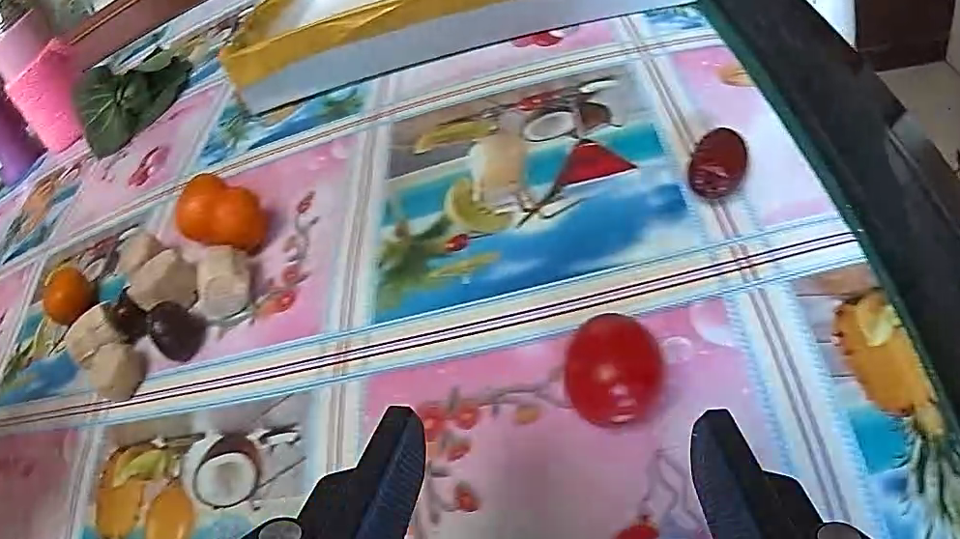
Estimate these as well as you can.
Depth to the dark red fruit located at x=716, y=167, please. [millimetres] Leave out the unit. 202
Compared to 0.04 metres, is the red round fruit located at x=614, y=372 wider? No.
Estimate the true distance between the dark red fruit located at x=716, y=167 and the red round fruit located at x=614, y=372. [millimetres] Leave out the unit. 90
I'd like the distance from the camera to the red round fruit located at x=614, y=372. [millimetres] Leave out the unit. 151
